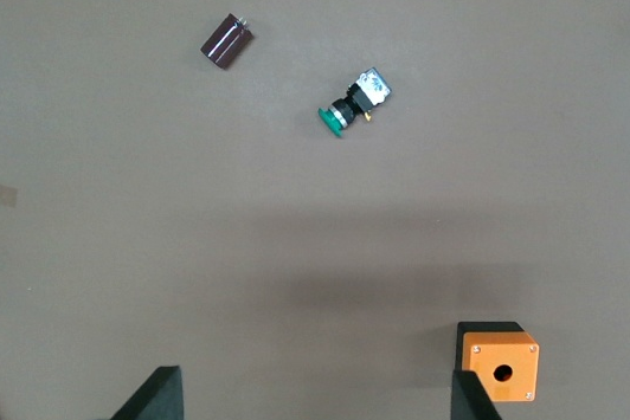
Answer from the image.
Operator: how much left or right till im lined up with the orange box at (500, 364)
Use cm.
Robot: Right 18.3 centimeters.
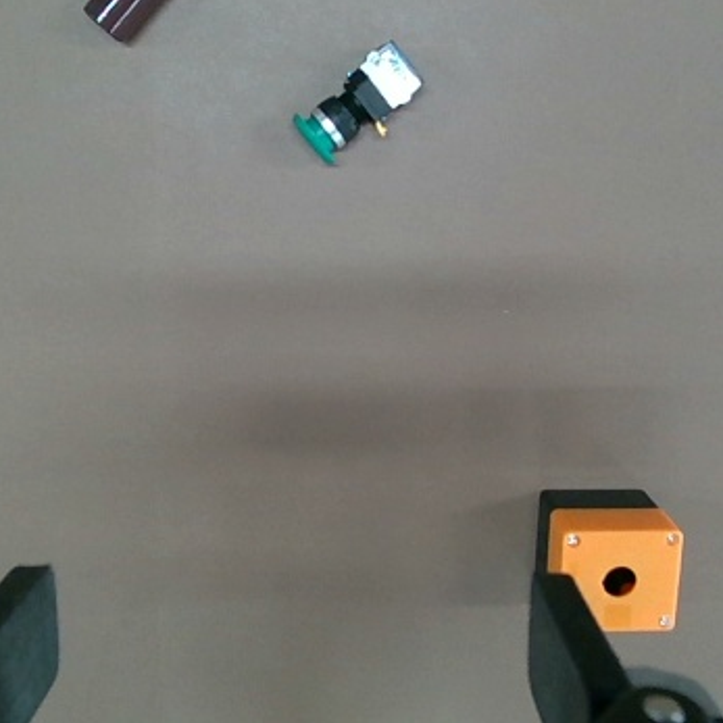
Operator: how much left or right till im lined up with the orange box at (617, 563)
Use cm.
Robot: Right 18.4 centimeters.
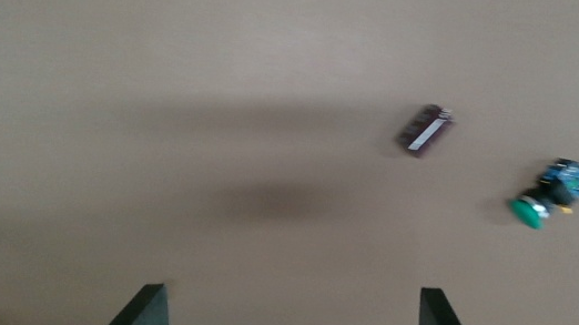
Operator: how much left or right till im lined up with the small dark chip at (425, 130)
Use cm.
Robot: Right 11.1 centimeters.
